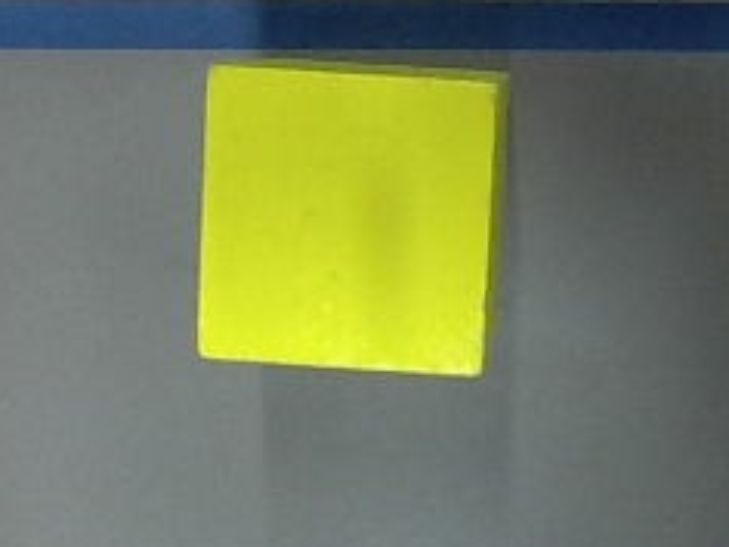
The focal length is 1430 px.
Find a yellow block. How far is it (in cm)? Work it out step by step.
Position in the image: (350, 174)
Opposite edges: (340, 365), (358, 65)
Size in pixels = √((358 − 340)² + (365 − 65)²) = 301 px
True size ≈ 5.1 cm
Depth = focal length × true size ÷ size in pixels = 1430 × 5.1 ÷ 301 = 24.2 cm
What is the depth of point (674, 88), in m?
0.291
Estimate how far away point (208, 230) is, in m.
0.246
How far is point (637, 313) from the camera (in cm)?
29.4
